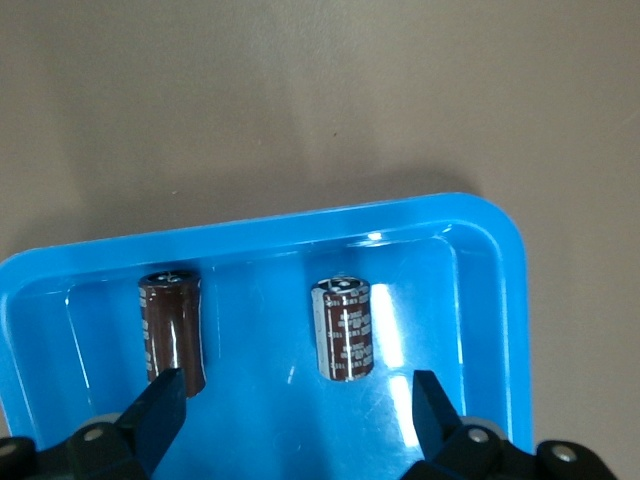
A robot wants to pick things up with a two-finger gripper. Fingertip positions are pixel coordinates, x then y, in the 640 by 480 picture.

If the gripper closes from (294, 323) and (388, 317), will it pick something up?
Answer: Yes

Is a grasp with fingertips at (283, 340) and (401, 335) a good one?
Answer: Yes

